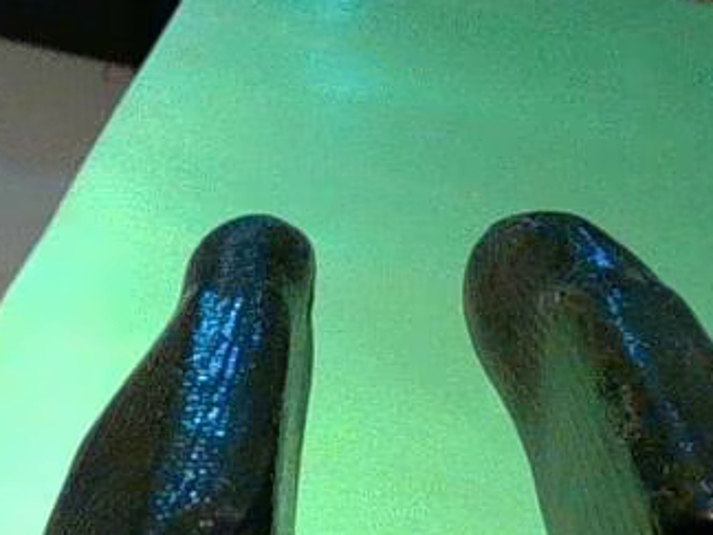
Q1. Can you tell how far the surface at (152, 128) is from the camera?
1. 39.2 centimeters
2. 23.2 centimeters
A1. 1

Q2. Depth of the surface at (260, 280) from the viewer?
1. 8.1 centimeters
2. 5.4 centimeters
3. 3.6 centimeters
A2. 1

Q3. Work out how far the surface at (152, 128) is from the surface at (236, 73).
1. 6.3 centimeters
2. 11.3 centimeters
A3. 1

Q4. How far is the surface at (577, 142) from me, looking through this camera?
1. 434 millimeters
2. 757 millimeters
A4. 1

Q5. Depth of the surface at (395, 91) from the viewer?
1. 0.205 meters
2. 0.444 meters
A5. 2

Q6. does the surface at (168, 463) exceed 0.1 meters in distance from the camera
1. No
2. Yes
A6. 1

